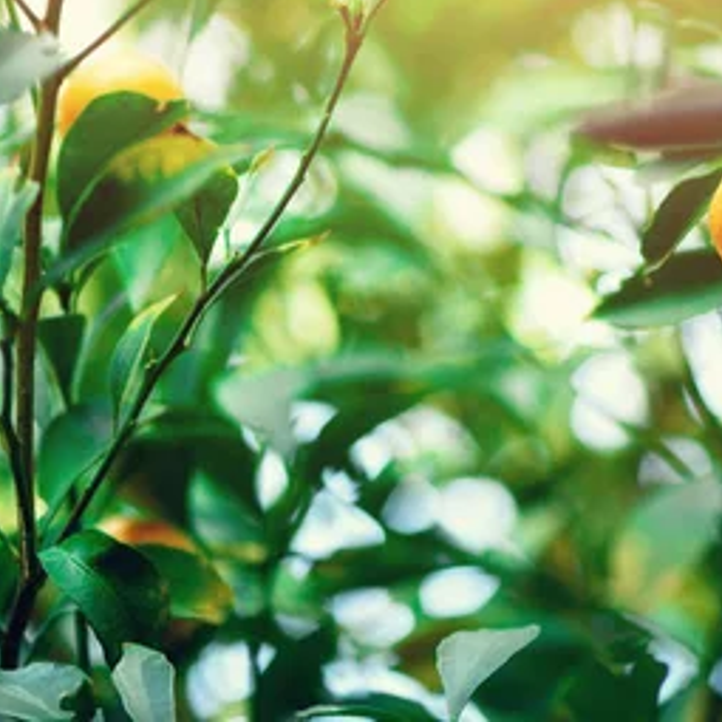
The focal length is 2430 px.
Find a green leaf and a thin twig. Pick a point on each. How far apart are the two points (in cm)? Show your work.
Green leaf: at (712, 111), depth ≈ 83.4 cm
Thin twig: at (219, 284), depth ≈ 77.9 cm
Gap in the image plane ≈ 17.0 cm
Depth gap = 83.4 − 77.9 = 5.5 cm
Straight-line distance = √(gap in the image plane² + depth gap²) = √(17.0² + 5.5²) = 17.9 cm
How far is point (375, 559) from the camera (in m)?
1.054
